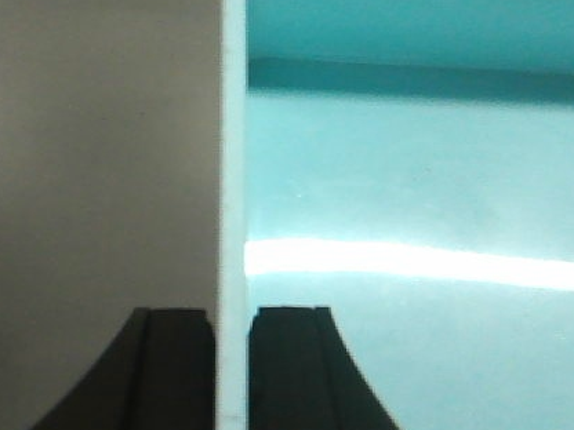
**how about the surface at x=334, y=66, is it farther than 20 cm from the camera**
yes

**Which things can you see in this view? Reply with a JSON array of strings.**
["turquoise bin", "black gripper fingers", "grey-brown surface"]

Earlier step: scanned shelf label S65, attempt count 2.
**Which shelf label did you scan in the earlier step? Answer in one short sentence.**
The shelf label I scanned was S65.

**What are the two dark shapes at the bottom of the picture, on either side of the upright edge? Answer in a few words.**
Your black gripper fingers

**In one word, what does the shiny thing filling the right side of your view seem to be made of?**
Plastic

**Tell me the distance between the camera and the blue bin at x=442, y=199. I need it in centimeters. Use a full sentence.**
From where the picture was taken, the blue bin at x=442, y=199 is about 23.2 cm away.

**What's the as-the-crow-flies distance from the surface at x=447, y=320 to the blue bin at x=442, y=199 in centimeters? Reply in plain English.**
Straight-line distance, the surface at x=447, y=320 to the blue bin at x=442, y=199: 3.9 cm.

